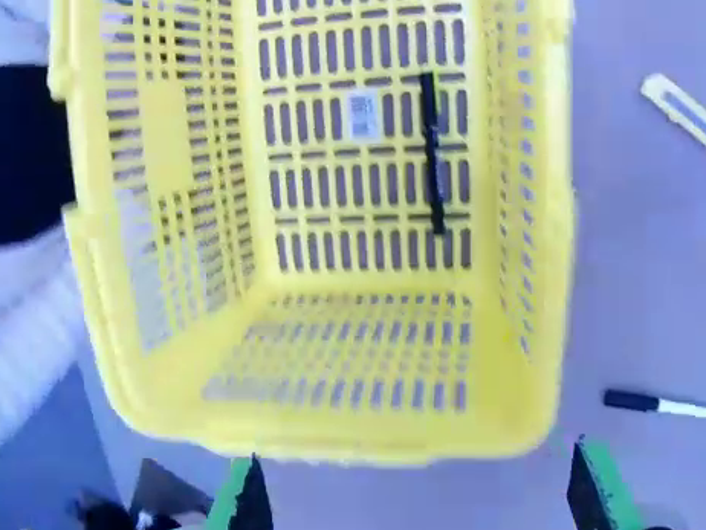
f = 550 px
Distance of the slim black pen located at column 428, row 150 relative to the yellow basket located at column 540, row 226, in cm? 17.9 cm
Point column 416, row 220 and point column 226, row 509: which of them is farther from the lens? Point column 416, row 220
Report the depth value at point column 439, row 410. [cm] 29.8 cm
